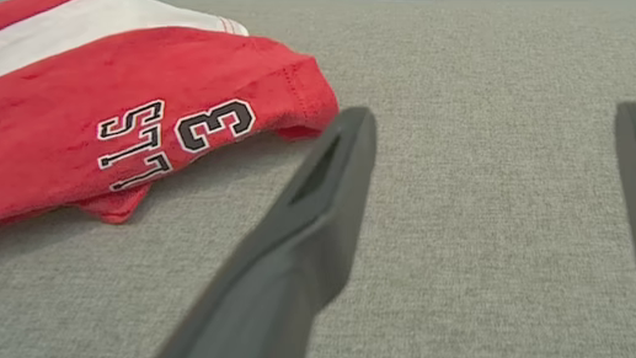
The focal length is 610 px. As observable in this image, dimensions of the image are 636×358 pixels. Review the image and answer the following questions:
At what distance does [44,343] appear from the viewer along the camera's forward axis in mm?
251

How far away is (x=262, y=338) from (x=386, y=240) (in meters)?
0.185

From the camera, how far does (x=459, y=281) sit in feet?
0.771

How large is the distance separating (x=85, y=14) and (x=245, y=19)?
0.156 m

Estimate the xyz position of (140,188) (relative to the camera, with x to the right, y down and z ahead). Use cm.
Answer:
(-7.3, 0.3, 28.8)

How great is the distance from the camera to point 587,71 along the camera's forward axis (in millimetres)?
333

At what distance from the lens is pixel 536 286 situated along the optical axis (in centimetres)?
22.7

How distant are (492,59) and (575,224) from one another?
143mm

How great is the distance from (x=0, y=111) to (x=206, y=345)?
0.811 feet

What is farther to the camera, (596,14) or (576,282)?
(596,14)

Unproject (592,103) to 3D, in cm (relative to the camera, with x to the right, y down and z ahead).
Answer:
(14.7, -3.8, 30.5)

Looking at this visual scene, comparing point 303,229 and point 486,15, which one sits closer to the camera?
point 303,229

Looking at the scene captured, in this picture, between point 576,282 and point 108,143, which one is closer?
point 576,282

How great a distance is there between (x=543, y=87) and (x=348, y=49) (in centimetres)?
12.6

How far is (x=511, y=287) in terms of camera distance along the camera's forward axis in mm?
229

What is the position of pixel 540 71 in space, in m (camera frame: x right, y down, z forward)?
(0.130, -0.061, 0.338)

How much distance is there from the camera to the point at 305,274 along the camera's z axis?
84mm

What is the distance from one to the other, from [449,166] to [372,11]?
202mm

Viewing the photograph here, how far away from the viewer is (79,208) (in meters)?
0.298

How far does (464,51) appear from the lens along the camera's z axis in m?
0.368

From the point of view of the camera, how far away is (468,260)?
242mm

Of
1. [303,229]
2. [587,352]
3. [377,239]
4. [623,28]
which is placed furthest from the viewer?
[623,28]

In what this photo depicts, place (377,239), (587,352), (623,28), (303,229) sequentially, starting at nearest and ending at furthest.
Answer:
(303,229)
(587,352)
(377,239)
(623,28)
